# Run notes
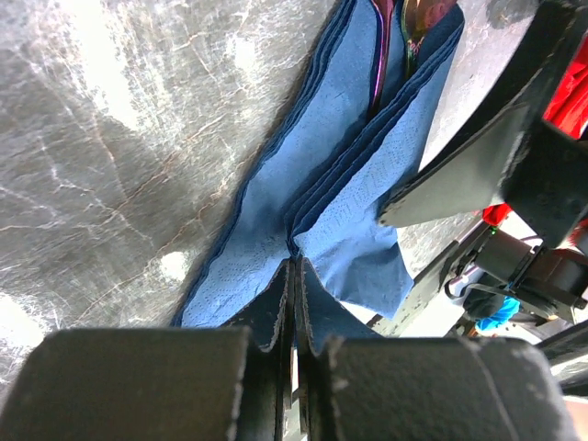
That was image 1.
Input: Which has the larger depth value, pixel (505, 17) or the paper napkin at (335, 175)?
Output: pixel (505, 17)
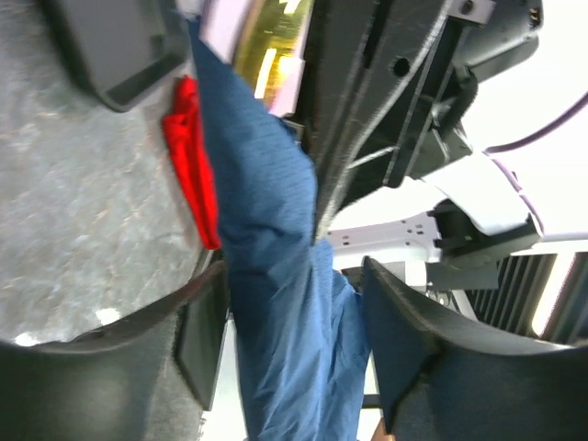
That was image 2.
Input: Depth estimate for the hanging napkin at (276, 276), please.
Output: 11.5 cm
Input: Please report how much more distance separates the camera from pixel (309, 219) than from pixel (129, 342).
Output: 5.1 cm
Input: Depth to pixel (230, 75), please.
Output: 9.1 cm
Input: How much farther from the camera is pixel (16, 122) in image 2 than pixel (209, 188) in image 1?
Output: 10.7 cm
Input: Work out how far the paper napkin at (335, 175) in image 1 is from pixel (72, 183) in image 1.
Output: 9.4 cm
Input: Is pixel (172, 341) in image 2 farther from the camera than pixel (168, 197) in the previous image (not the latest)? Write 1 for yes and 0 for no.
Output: 0
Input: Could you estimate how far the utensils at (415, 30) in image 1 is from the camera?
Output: 14.5 cm
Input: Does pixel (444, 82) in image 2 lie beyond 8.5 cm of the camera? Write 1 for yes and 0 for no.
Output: 1
